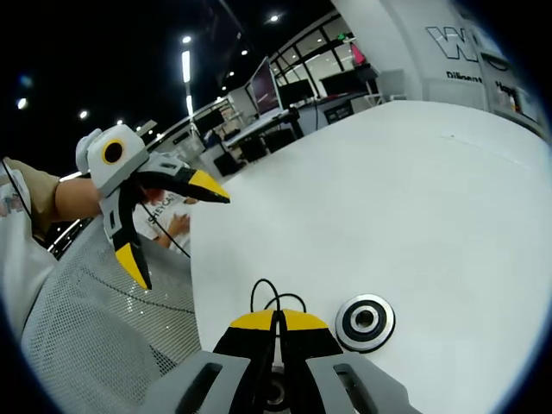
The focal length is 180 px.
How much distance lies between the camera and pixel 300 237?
0.718 feet

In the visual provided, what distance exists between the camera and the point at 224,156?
303.3 cm

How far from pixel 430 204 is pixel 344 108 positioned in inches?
73.80

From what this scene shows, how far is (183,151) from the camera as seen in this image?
3618mm

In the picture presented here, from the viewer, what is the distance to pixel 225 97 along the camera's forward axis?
362.4 cm

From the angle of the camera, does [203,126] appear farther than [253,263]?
Yes

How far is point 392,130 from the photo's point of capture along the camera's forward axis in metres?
0.368

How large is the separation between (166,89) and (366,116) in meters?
3.431

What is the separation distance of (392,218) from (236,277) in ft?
0.640

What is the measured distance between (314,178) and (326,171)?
3.1cm

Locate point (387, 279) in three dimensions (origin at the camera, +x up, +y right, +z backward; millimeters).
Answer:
(-53, 93, -129)

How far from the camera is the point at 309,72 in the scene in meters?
2.589

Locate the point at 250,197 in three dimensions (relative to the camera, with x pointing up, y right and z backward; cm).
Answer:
(4.1, -5.7, -37.1)

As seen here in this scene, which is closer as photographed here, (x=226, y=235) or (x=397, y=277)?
(x=397, y=277)

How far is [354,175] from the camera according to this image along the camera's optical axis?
275mm

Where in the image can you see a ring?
[274, 298]

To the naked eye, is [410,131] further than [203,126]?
No

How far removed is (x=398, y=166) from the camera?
0.245 meters
